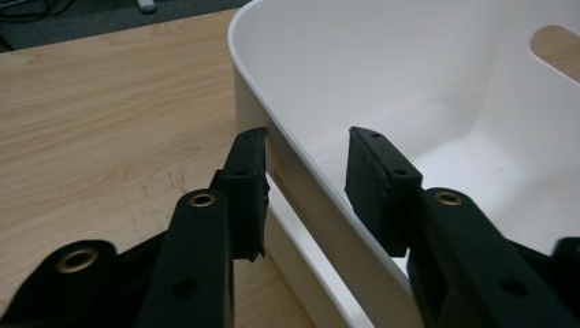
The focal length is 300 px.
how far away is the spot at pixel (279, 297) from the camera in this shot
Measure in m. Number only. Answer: 0.203
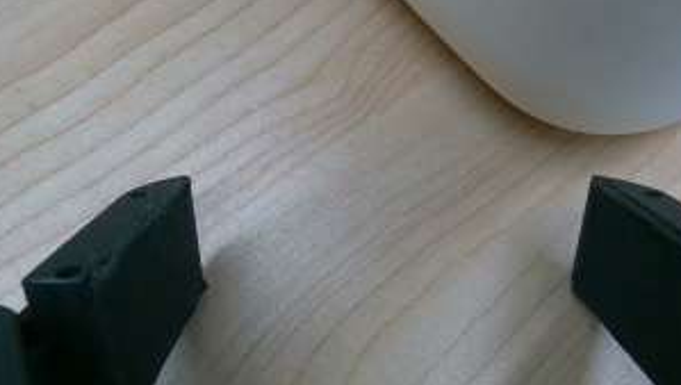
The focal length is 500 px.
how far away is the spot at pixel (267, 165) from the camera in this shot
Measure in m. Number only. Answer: 0.132
